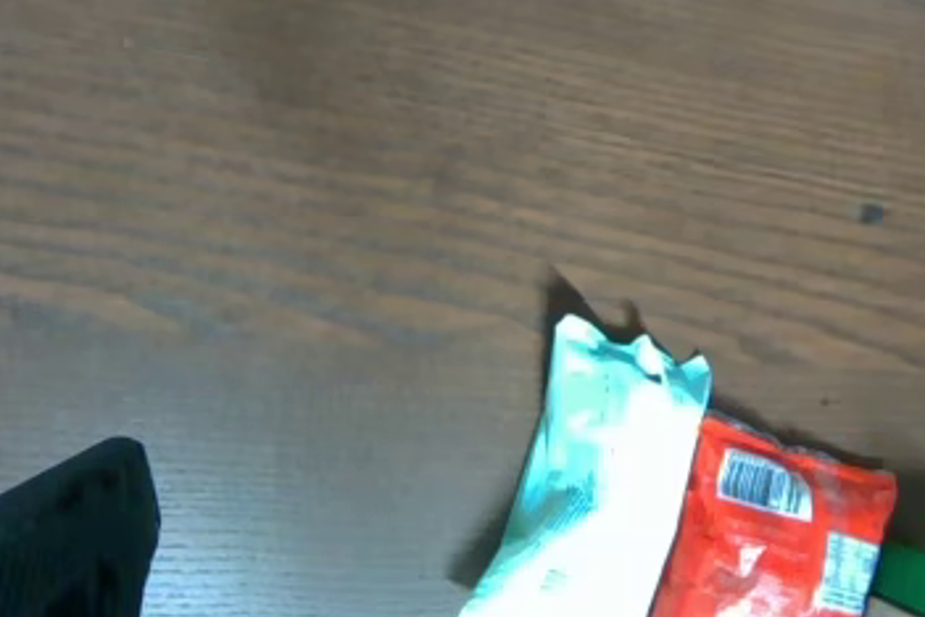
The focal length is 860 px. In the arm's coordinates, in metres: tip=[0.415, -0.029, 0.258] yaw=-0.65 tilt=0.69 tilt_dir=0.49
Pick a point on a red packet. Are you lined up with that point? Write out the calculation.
Red packet: pixel (789, 510)
Where the gripper would land if it went straight down: (331, 368)
Error right in the image: about 0.190 m
Error up in the image: about -0.059 m
Image right, in the arm's axes = (cos(yaw), sin(yaw)) = (cos(-0.65), sin(-0.65)) = (0.796, -0.605)
Image up, in the arm's axes = (-sin(yaw), cos(yaw)) = (0.605, 0.796)
Move = error right * image right + error up * image up = 0.190 * (0.796, -0.605) + (-0.059) * (0.605, 0.796) = (0.116, -0.162) m
New position = tip + move = (0.415, -0.029) + (0.116, -0.162) = (0.531, -0.191) m
Distance to move = sqrt(0.116^2 + (-0.162)^2) = 0.199 m
Lined up (within 0.02 m)? 0.199 >= 0.02, so no
